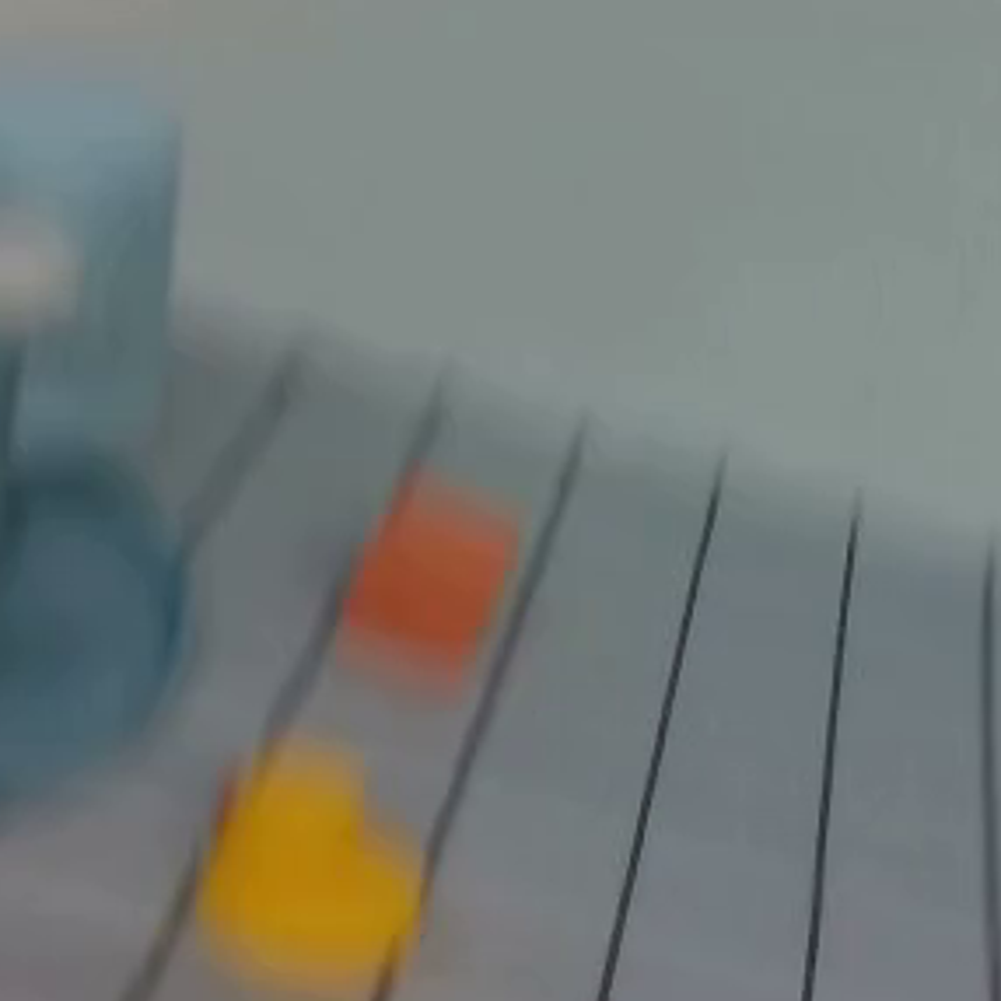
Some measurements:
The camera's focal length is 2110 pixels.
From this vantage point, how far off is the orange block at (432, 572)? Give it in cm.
Somewhere near 51.2 centimetres.

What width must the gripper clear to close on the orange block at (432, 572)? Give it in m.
Somewhere near 0.034 metres.

